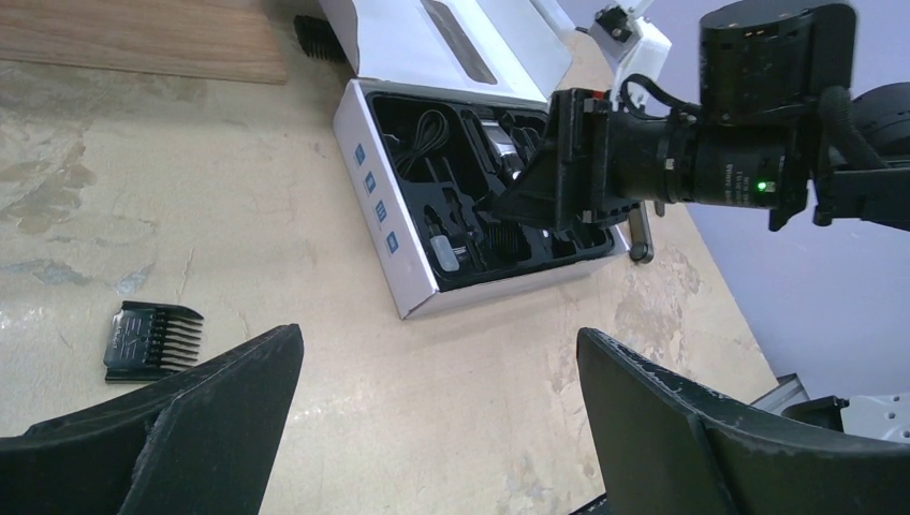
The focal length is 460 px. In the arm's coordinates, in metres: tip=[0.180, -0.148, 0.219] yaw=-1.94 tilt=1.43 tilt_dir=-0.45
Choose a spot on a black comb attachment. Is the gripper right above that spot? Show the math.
Black comb attachment: pixel (156, 333)
Where the gripper would land: (284, 447)
Error right in the picture ≈ -0.092 m
Error up in the picture ≈ 0.055 m
Picture right, in the arm's axes = (cos(yaw), sin(yaw)) = (cos(-1.94), sin(-1.94)) = (-0.361, -0.933)
Picture up, in the arm's axes = (-sin(yaw), cos(yaw)) = (0.933, -0.361)
Move = error right * picture right + error up * picture up = -0.092 * (-0.361, -0.933) + 0.055 * (0.933, -0.361) = (0.085, 0.066) m
New position = tip + move = (0.180, -0.148) + (0.085, 0.066) = (0.265, -0.082) m
Distance to move = sqrt(0.085^2 + 0.066^2) = 0.108 m
Lined up (within 0.02 m)? 0.108 >= 0.02, so no
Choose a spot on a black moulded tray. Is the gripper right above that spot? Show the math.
Black moulded tray: pixel (453, 182)
Where the gripper would land: (284, 447)
Error right in the picture ≈ 0.102 m
Error up in the picture ≈ 0.245 m
Picture right, in the arm's axes = (cos(yaw), sin(yaw)) = (cos(-1.94), sin(-1.94)) = (-0.361, -0.933)
Picture up, in the arm's axes = (-sin(yaw), cos(yaw)) = (0.933, -0.361)
Move = error right * picture right + error up * picture up = 0.102 * (-0.361, -0.933) + 0.245 * (0.933, -0.361) = (0.192, -0.184) m
New position = tip + move = (0.180, -0.148) + (0.192, -0.184) = (0.372, -0.332) m
Distance to move = sqrt(0.192^2 + (-0.184)^2) = 0.266 m
Lined up (within 0.02 m)? 0.266 >= 0.02, so no
